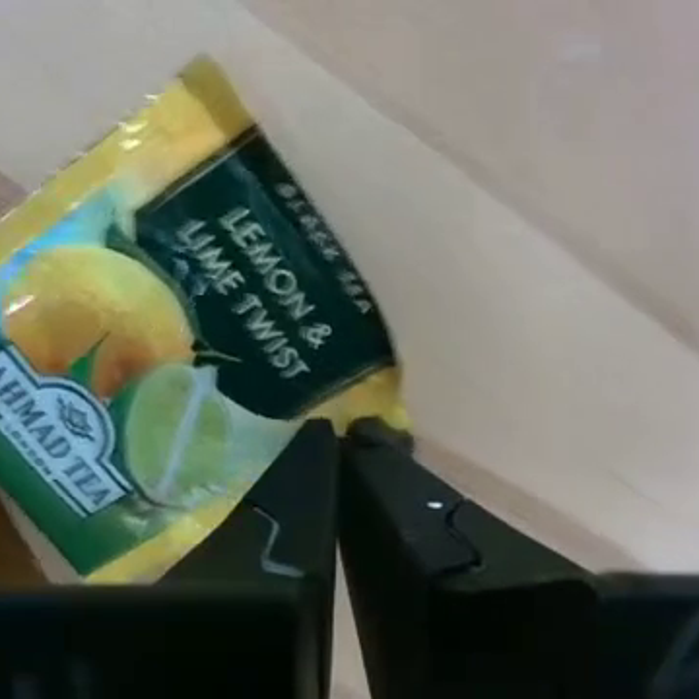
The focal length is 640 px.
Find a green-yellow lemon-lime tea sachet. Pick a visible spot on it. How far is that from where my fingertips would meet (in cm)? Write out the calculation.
Where the fingertips would meet: pixel (347, 452), depth ≈ 10.9 cm
Green-yellow lemon-lime tea sachet: pixel (148, 323), depth ≈ 10.4 cm
Forward = object depth − fingertip depth = 10.4 − 10.9 = -0.5 cm
Right of the fingertips ≈ -3.3 cm
Down from the fingertips ≈ -2.2 cm
Distance = √(forward² + right² + down²) = √((-0.5)² + (-3.3)² + (-2.2)²) = 4.0 cm
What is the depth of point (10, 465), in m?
0.11
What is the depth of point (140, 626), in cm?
3.4
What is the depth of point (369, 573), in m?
0.08
